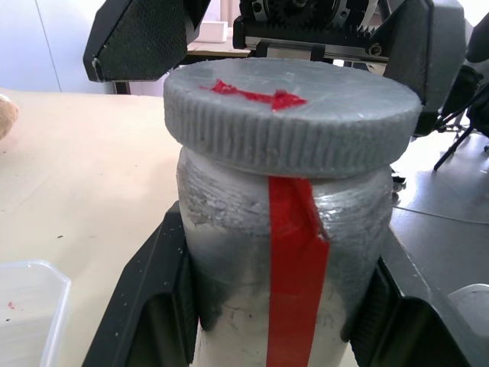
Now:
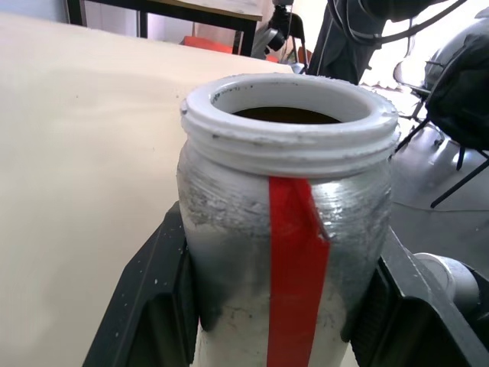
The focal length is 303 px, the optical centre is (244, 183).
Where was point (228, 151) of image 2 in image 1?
moved
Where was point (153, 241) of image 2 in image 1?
on the gripper
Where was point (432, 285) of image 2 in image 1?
on the gripper
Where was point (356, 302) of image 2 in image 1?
on the gripper
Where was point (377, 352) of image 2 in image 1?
on the gripper
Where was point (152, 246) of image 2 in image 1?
on the gripper
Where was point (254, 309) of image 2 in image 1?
on the gripper
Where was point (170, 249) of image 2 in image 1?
on the gripper
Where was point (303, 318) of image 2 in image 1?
on the gripper
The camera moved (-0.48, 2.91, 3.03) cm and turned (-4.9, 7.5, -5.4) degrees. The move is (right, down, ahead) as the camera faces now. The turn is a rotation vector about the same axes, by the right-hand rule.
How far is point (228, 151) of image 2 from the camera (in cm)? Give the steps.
Match in image 1: it moved, so can't triangulate
Estimated depth ≈ 5.3 cm
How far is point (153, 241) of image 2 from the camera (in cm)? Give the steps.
Match in image 1: it moves with the camera, so can't triangulate
Estimated depth ≈ 6.8 cm
